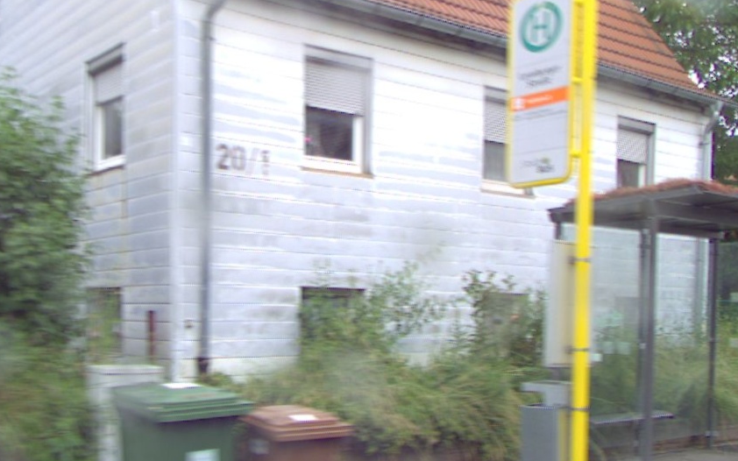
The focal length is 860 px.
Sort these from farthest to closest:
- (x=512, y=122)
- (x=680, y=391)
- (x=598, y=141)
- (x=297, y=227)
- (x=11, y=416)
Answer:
(x=598, y=141)
(x=680, y=391)
(x=297, y=227)
(x=512, y=122)
(x=11, y=416)

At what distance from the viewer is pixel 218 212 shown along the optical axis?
879cm

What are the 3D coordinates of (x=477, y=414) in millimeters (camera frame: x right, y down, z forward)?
(971, 1622, 8053)

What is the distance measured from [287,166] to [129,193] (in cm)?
172

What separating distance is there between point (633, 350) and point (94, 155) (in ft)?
20.9

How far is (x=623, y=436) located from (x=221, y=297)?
467cm

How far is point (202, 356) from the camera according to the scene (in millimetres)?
8455

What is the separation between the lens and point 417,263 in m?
10.8

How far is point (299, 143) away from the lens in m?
9.80

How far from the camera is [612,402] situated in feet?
32.6

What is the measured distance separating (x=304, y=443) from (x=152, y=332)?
437cm

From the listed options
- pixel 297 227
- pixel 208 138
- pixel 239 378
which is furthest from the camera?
pixel 297 227

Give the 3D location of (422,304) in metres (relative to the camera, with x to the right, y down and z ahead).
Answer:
(0.61, 0.87, 10.70)

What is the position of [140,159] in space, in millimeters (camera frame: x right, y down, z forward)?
(-2351, -725, 8775)

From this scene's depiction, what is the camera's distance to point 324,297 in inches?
393

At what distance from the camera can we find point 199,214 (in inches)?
336

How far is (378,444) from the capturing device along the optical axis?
23.6ft

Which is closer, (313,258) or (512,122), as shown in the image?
(512,122)

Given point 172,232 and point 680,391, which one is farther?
point 680,391

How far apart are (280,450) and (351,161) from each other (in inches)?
242

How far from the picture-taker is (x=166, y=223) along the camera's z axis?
8402 millimetres

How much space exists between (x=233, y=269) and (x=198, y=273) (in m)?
0.48

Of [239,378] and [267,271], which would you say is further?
[267,271]
